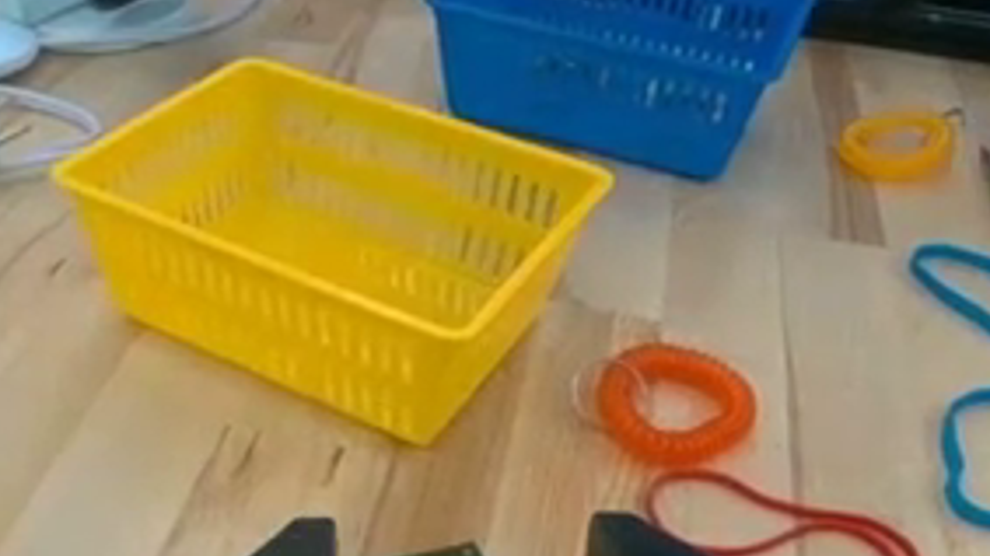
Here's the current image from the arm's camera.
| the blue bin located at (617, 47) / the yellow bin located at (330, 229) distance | 14.4 cm |
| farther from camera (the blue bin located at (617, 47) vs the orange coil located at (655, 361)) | The blue bin |
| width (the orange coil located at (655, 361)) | 5.1 cm |
